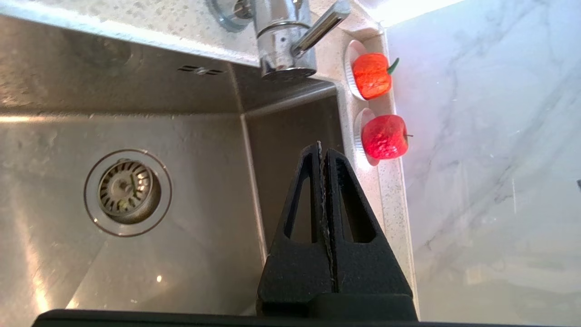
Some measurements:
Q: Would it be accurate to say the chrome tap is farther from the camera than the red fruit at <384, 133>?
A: no
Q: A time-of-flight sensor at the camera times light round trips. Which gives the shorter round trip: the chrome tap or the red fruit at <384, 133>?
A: the chrome tap
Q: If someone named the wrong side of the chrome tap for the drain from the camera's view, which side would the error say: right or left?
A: right
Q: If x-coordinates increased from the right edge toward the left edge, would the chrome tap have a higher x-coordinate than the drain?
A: no
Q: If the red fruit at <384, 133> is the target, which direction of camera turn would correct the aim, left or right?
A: right
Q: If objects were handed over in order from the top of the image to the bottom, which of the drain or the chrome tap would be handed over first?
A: the chrome tap
